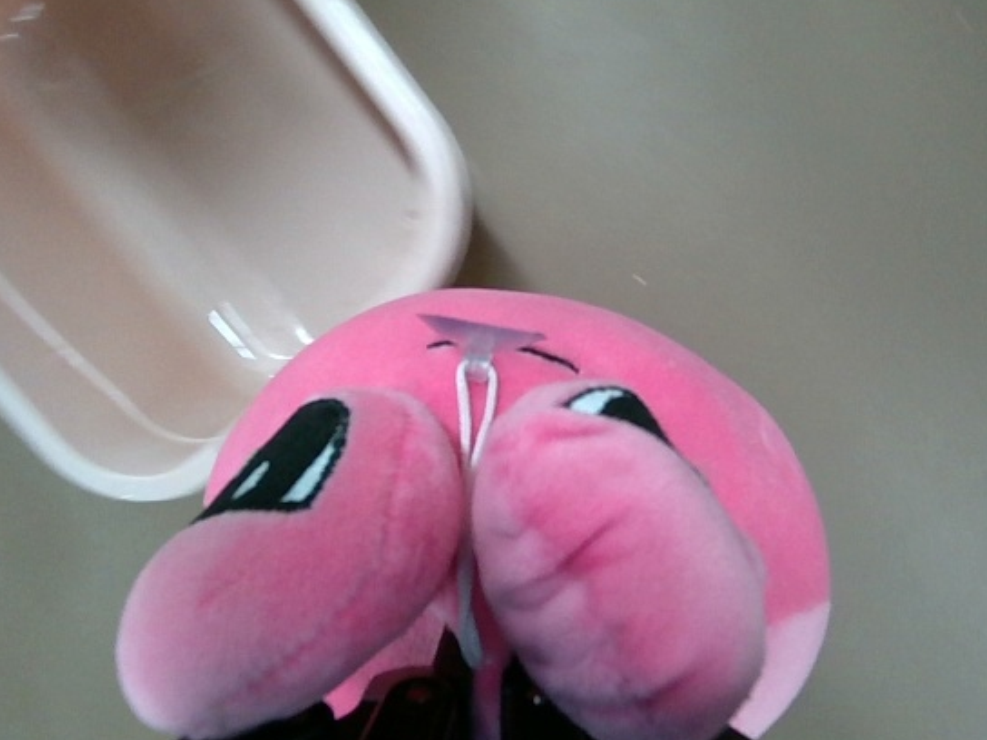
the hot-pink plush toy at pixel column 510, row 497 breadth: 79mm
